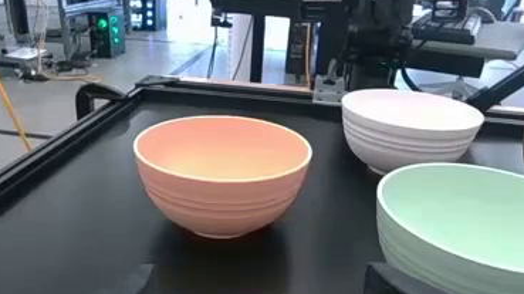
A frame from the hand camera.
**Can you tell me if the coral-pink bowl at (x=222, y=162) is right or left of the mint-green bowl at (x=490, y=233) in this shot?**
left

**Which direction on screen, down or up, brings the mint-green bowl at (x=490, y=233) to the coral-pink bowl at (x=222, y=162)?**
up

